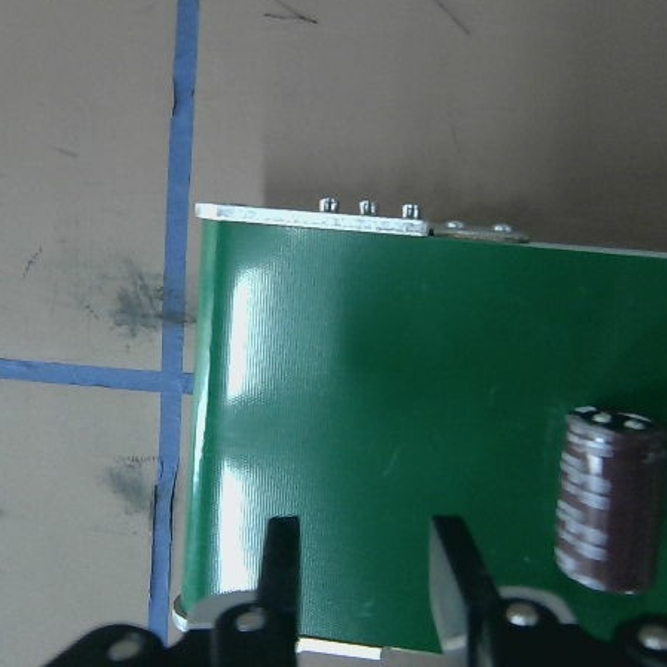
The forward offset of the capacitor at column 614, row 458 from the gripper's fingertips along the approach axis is 5 cm.
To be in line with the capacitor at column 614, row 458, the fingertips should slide 8 cm right.
